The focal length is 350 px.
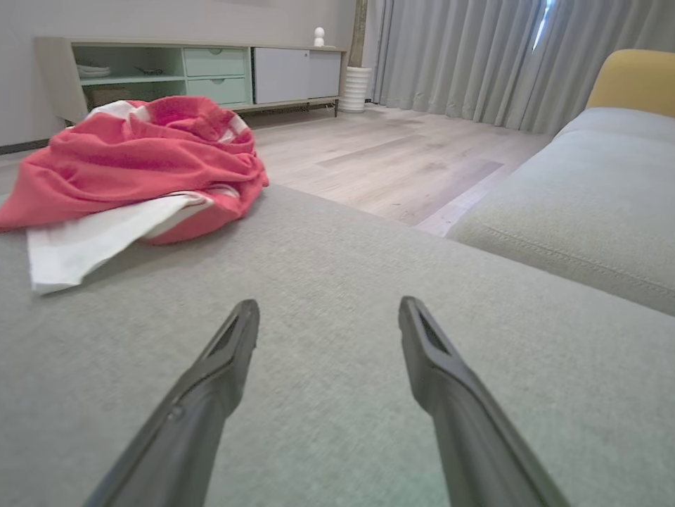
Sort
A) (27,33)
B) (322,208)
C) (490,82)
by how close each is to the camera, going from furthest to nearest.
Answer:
1. (490,82)
2. (27,33)
3. (322,208)

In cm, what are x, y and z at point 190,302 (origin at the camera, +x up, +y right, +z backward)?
(-3.2, -9.5, -21.8)

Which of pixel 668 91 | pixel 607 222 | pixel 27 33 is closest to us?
pixel 607 222

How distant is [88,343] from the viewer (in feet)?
0.609

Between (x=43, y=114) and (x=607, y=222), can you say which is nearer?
(x=607, y=222)

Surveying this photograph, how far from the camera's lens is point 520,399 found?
17.0cm

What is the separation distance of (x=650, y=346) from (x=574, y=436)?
119 mm

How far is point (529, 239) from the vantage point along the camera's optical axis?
467 mm

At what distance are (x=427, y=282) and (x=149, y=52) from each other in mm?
2287

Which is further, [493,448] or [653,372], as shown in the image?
[653,372]

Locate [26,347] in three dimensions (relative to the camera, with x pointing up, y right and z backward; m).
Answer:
(-0.053, -0.177, -0.182)

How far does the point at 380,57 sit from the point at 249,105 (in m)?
2.047

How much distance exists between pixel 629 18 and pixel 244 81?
2789 millimetres

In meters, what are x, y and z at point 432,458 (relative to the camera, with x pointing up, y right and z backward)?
(-0.087, 0.041, -0.141)

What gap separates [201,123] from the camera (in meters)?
0.307

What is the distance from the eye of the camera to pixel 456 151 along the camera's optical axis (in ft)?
7.545

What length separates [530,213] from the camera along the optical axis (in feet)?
1.650

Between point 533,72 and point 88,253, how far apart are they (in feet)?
12.006

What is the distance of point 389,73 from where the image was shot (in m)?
3.712

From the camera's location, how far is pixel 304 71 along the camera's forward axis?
254.1 centimetres

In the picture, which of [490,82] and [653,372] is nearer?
[653,372]

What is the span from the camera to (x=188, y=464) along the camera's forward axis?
0.193 feet

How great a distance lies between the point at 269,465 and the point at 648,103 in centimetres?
278.7
